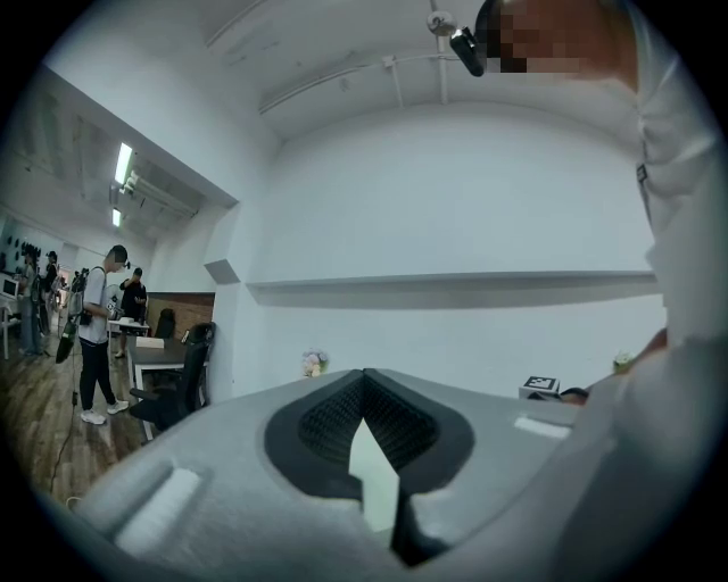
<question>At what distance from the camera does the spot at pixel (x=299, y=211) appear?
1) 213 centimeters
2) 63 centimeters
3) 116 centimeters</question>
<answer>3)</answer>
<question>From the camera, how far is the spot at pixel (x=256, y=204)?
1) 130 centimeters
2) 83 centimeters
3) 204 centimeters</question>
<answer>1)</answer>
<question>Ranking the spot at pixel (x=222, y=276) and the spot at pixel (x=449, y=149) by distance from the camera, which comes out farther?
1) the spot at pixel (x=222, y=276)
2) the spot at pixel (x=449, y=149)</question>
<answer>1)</answer>
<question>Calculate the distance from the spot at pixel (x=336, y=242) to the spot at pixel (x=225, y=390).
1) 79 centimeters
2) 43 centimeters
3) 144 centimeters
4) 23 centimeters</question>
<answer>3)</answer>
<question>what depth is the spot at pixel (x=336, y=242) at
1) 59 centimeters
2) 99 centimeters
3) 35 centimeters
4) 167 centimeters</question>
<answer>2)</answer>
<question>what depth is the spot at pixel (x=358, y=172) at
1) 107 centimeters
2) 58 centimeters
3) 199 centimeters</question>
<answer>1)</answer>
